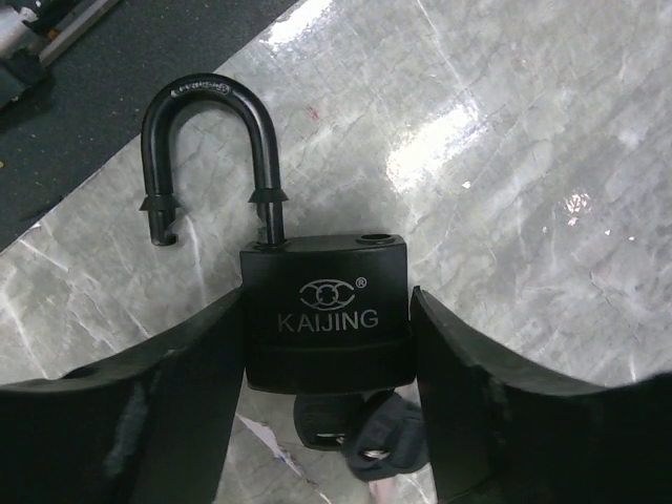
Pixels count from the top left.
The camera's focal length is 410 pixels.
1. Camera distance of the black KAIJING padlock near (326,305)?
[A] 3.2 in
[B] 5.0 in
B
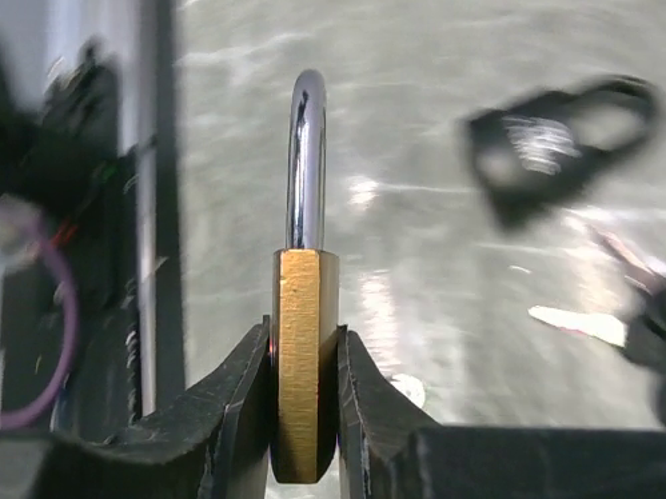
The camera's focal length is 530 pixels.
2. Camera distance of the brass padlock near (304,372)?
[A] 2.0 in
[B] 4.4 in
B
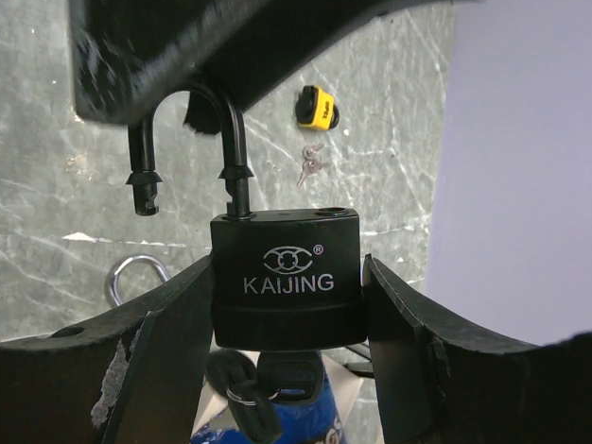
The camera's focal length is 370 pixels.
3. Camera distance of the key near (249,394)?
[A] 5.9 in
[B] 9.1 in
A
